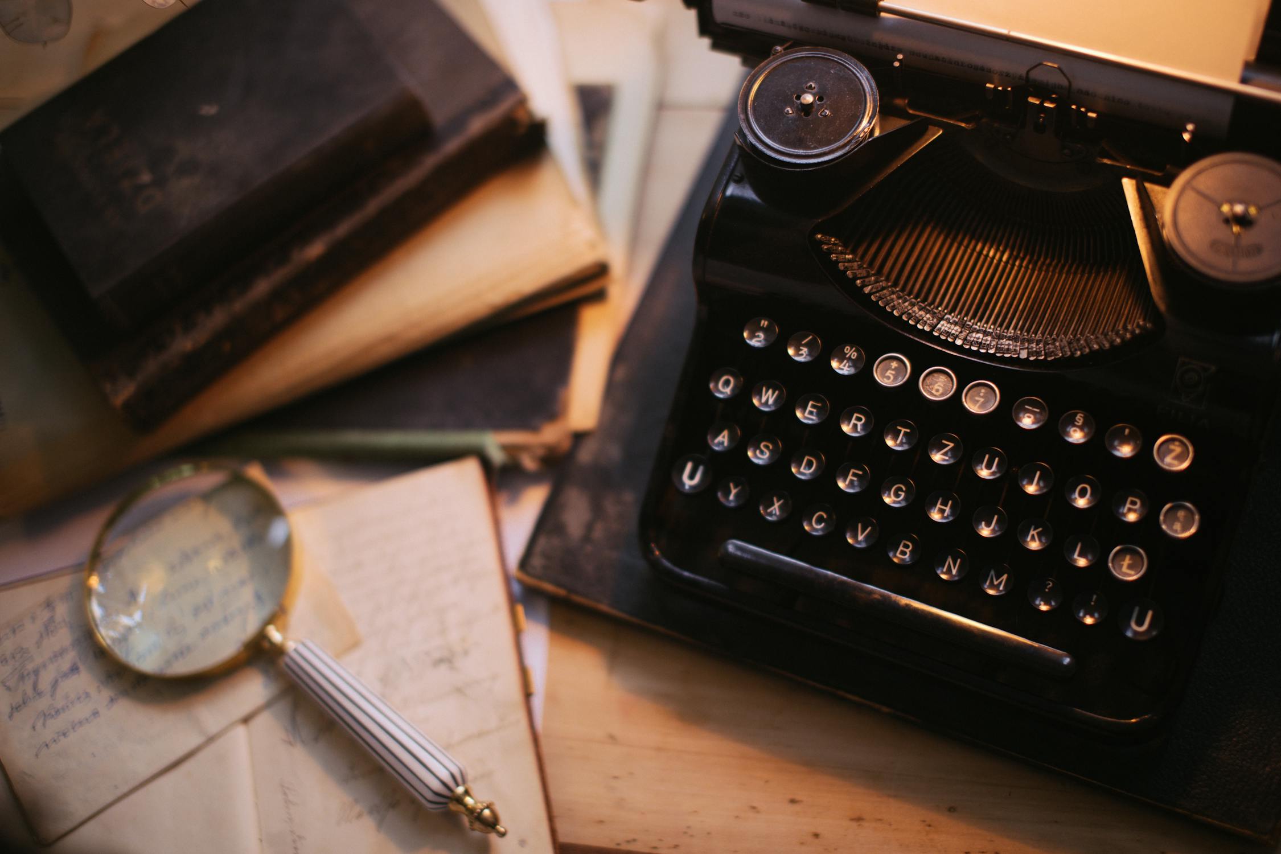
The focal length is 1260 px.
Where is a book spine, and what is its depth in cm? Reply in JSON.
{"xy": [305, 266], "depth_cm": 56.8}
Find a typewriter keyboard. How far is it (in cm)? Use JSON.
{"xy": [944, 507], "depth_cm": 48.8}
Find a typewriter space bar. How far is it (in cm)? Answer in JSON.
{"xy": [894, 607], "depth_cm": 47.8}
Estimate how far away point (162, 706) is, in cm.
52.2
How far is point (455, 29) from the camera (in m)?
0.612
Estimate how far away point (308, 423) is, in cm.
58.5
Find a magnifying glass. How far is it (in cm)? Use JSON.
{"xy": [236, 607], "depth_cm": 53.5}
